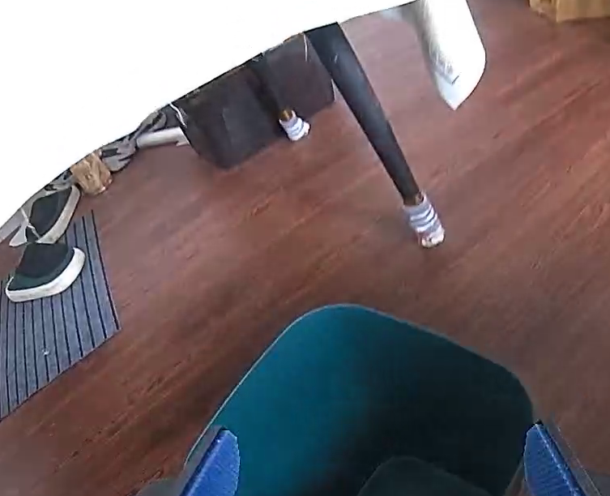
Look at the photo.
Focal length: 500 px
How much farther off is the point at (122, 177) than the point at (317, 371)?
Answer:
Depth difference is 100.1 centimetres.
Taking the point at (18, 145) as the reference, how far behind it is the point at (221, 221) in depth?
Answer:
67.4 centimetres, approximately.
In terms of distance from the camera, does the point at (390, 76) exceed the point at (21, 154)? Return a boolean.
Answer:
true
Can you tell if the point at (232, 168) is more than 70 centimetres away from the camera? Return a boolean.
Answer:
true
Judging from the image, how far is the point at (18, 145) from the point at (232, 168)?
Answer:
I'd say 83.4 centimetres.
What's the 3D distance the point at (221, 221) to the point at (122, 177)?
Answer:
The distance is about 55.1 centimetres.
